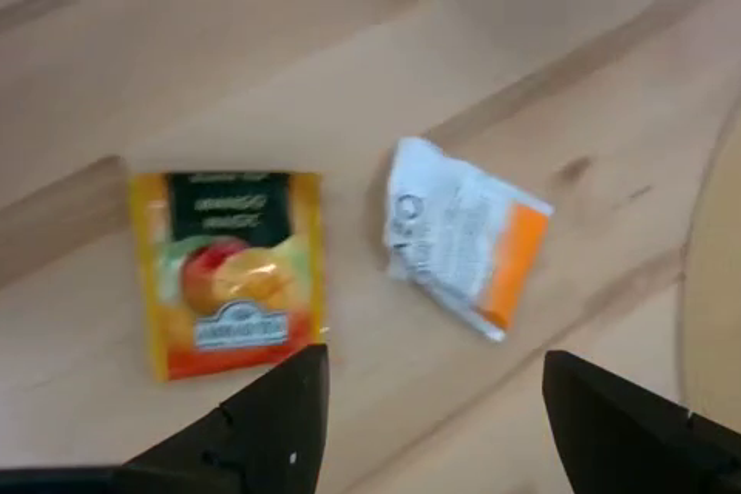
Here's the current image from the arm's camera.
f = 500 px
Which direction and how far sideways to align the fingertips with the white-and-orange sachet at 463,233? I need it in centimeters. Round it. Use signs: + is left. -2
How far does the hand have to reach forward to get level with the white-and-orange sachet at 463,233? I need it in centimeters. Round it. 16
